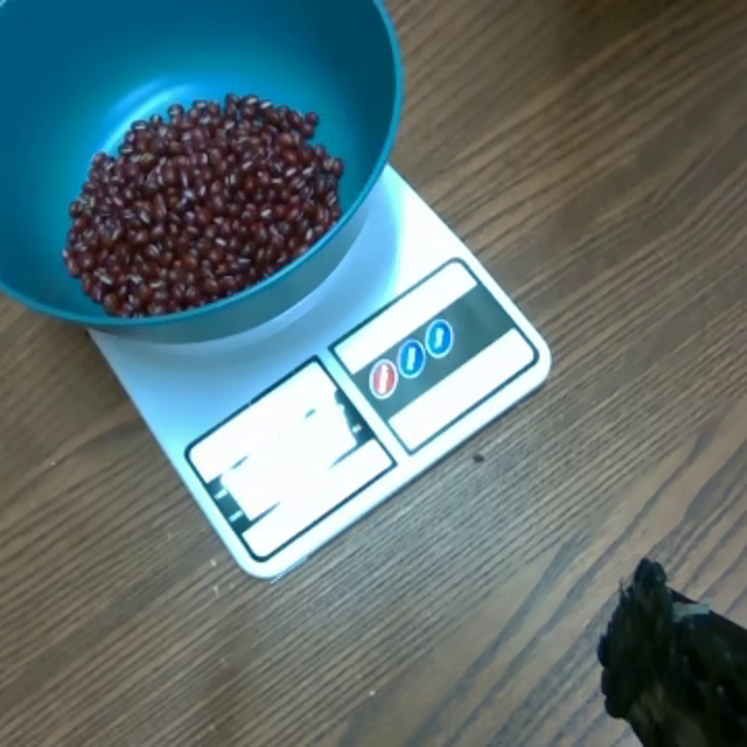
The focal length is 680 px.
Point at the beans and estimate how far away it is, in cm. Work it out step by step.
Position in the image: (198, 196)
Endpoints: (64, 263), (323, 145)
Apparent size = √((323 - 64)² + (263 - 145)²) = 285 px
Real size ≈ 11.7 cm
Depth = focal length × real size / apparent size = 680 × 11.7 / 285 = 27.9 cm
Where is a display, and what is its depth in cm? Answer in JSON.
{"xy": [285, 455], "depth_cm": 27.1}
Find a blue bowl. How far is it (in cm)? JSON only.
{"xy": [13, 94], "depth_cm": 26.5}
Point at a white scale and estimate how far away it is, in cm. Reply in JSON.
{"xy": [436, 366], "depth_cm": 27.4}
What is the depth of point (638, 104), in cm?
31.8
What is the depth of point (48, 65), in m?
0.27
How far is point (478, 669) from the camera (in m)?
0.25
